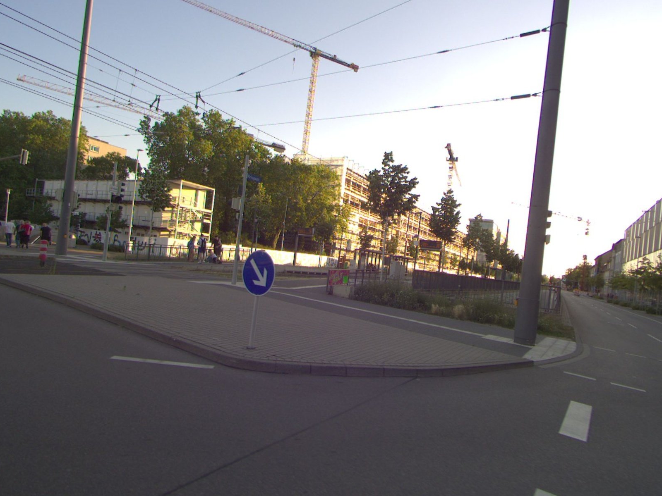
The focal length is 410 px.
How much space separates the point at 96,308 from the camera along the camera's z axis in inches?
282

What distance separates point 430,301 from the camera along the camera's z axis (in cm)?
1536

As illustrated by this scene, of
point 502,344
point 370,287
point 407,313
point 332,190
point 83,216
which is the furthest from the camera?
point 332,190

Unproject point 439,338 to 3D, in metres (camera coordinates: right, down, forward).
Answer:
(2.37, 1.90, 8.71)

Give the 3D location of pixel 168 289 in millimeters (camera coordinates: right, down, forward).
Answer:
(-3946, 995, 10203)

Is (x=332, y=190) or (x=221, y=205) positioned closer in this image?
(x=221, y=205)

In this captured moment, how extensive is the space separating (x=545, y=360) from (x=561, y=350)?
1.80 m

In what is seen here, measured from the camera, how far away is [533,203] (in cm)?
948

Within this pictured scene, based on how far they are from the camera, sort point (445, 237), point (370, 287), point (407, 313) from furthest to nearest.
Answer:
point (445, 237)
point (370, 287)
point (407, 313)

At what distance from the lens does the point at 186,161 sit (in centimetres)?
6866

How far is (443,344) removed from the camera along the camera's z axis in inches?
299

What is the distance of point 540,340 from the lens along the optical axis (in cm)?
1064

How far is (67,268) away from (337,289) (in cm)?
973

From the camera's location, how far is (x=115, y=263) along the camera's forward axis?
21.0 metres

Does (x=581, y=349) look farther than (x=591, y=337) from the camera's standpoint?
No

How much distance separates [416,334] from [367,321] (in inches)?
65.3

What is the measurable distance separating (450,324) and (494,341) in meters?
2.31

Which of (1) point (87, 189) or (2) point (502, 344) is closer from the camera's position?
(2) point (502, 344)

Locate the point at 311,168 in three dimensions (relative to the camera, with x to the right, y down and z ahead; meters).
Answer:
(-2.96, -12.16, 66.02)

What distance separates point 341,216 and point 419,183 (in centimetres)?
5272

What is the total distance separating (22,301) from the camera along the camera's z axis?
7.59 meters

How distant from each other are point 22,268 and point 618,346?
18.2 m

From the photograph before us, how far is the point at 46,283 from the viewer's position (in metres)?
9.32
